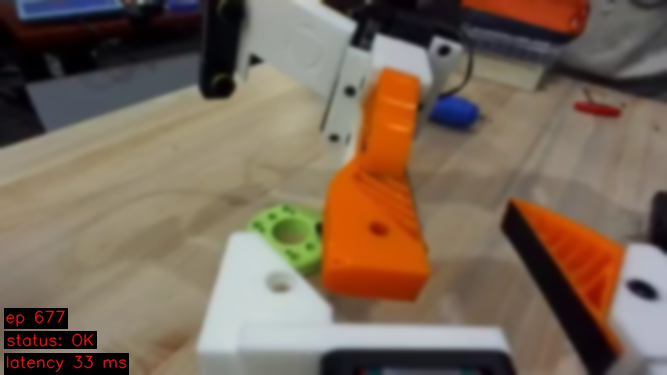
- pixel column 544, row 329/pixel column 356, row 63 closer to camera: pixel column 356, row 63
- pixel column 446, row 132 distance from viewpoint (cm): 60.6
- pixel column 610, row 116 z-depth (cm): 69.7
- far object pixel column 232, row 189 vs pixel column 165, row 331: pixel column 232, row 189
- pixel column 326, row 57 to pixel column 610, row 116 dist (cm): 66.9
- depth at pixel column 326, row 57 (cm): 27.4
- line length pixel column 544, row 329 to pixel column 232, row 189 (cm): 35.3
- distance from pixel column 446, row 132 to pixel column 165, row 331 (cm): 48.4
